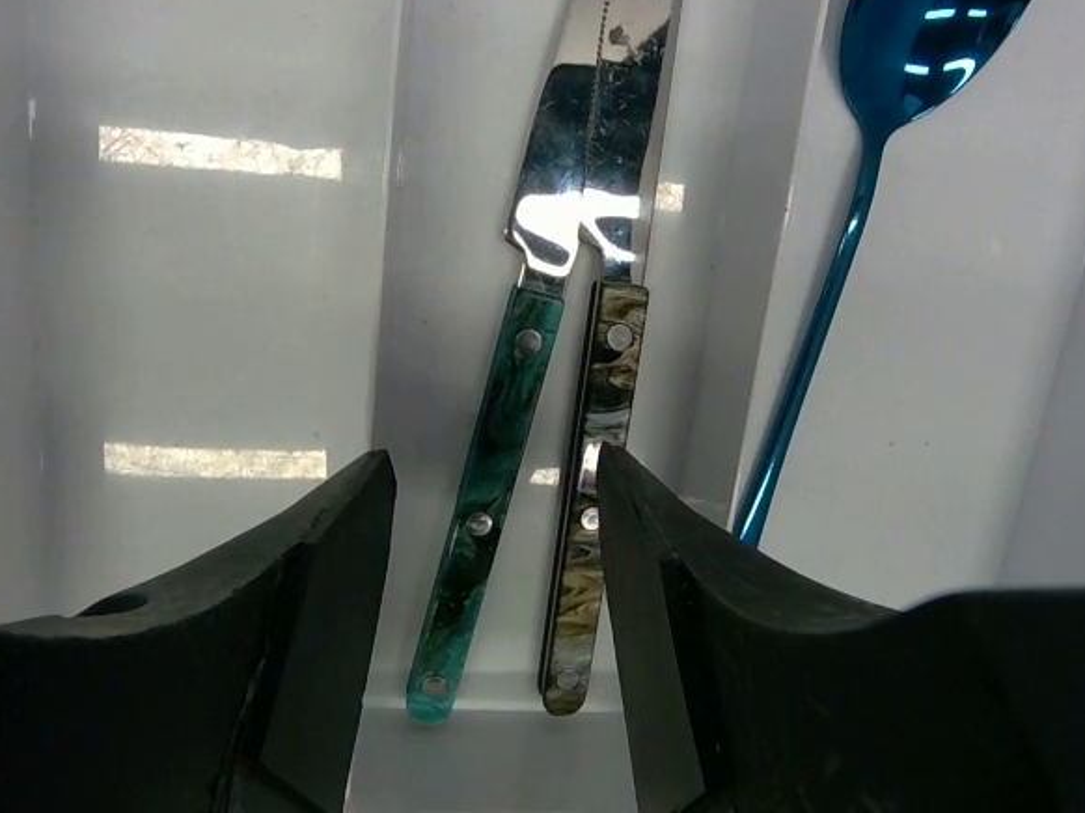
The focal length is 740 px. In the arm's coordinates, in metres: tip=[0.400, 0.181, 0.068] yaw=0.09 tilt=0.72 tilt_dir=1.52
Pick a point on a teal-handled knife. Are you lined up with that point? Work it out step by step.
Teal-handled knife: at (610, 28)
Going straight down, the gripper lands at: (484, 433)
Error right in the picture ≈ 0.029 m
Error up in the picture ≈ 0.092 m
Picture right, in the arm's axes = (cos(yaw), sin(yaw)) = (cos(0.09), sin(0.09)) = (0.996, 0.090)
Picture up, in the arm's axes = (-sin(yaw), cos(yaw)) = (-0.090, 0.996)
Move = error right · picture right + error up · picture up = 0.029 · (0.996, 0.090) + 0.092 · (-0.090, 0.996) = (0.021, 0.094) m
Goal = tip + move = (0.400, 0.181) + (0.021, 0.094) = (0.421, 0.275) m
Length of the move = √(0.021² + 0.094²) = 0.096 m
Lined up (within 0.02 m)? 0.096 ≥ 0.02, so no
